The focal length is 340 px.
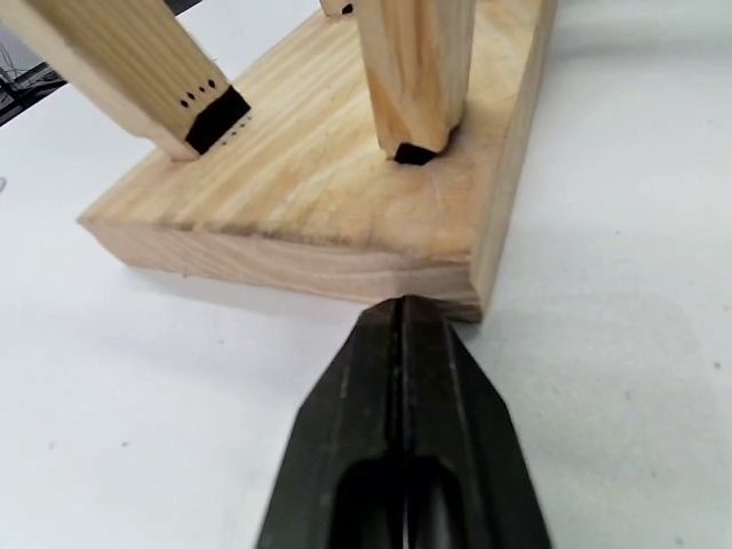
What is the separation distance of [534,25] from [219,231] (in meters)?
0.139

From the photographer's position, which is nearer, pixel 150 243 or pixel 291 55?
pixel 150 243

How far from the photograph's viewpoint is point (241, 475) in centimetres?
8.3

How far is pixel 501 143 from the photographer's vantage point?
0.095m

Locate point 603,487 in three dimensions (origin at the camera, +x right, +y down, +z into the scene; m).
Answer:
(0.043, 0.039, 0.069)

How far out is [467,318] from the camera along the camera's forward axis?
9.1 centimetres

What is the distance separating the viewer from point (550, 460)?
2.86 inches

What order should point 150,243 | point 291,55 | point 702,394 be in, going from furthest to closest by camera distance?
point 291,55
point 150,243
point 702,394

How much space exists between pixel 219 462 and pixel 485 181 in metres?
0.096

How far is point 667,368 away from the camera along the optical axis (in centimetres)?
7.8

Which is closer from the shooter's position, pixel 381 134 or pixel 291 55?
pixel 381 134

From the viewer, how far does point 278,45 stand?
0.204 metres

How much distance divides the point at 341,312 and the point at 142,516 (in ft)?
0.221

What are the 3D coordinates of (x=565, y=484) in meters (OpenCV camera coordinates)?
(0.036, 0.039, 0.070)

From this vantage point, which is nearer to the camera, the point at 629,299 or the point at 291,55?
the point at 629,299

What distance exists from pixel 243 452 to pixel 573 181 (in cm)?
12.8

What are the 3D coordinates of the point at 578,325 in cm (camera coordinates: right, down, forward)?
(4.8, 0.8, 8.7)

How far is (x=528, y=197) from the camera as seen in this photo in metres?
0.116

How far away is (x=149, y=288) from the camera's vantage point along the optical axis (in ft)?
0.421

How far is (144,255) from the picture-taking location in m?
0.131

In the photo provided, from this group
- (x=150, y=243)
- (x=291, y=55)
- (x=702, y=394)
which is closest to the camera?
(x=702, y=394)

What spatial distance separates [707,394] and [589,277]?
0.036 meters

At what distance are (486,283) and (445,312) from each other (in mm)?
13
